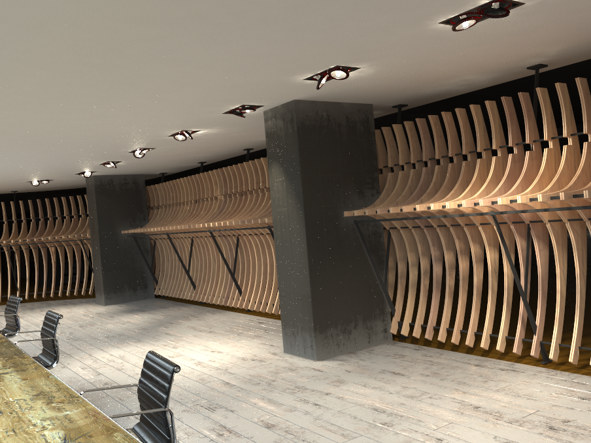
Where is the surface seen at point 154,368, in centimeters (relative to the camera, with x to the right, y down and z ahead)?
(-74, 77, 307)

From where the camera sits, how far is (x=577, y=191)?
4421mm

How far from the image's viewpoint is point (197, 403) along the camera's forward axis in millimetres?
5038

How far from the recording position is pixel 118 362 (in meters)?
6.89

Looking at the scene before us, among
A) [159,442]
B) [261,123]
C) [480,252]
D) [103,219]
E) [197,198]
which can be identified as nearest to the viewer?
[159,442]

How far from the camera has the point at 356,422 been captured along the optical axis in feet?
14.0

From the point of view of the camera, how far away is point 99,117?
6233mm

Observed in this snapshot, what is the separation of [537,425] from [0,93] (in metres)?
4.85

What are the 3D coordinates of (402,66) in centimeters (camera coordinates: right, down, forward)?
(94, -136, 509)

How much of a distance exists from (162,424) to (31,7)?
229cm

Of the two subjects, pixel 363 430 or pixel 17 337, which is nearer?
pixel 363 430

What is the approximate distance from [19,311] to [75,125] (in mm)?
7659

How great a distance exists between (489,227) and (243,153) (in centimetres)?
571

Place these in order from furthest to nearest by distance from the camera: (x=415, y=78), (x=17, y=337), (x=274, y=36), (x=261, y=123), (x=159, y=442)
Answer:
(x=17, y=337)
(x=261, y=123)
(x=415, y=78)
(x=274, y=36)
(x=159, y=442)

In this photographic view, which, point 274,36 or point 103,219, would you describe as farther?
point 103,219

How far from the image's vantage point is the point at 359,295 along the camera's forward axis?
6.51 m

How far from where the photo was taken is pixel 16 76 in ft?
14.4

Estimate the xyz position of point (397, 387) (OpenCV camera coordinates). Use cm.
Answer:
(88, 143, 501)

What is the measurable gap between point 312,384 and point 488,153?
2.88 m

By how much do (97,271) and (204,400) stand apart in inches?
325

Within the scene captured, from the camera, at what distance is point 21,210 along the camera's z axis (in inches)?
565

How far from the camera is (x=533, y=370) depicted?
16.9ft
